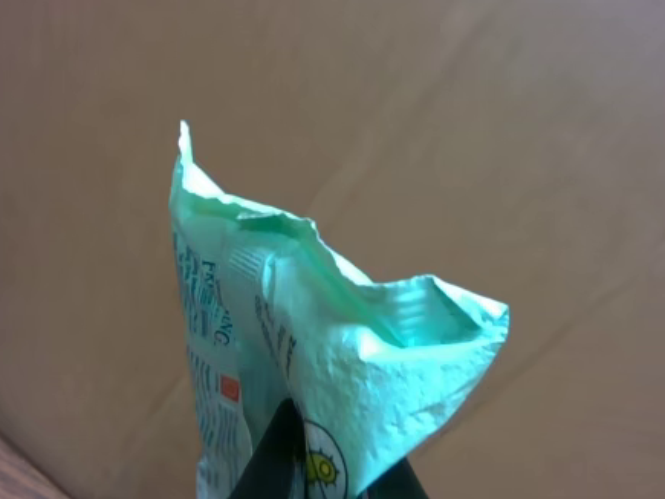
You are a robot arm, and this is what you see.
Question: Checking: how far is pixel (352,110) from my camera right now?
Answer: Roughly 25.1 centimeters.

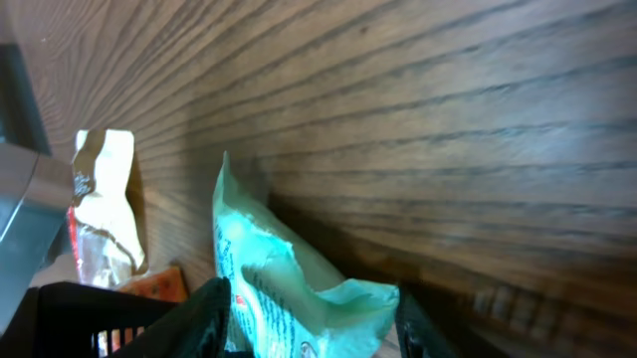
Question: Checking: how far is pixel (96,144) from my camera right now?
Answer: Roughly 25.9 centimeters.

